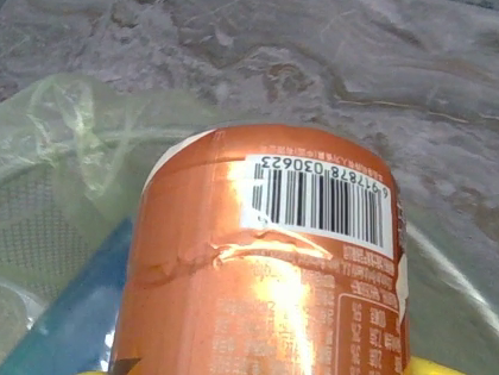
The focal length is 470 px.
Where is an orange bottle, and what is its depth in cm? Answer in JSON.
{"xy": [258, 364], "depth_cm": 6.7}
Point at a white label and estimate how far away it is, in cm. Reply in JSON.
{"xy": [295, 194], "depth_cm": 8.0}
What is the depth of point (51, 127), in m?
0.168
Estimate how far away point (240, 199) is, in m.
0.080
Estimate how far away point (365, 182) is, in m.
0.088
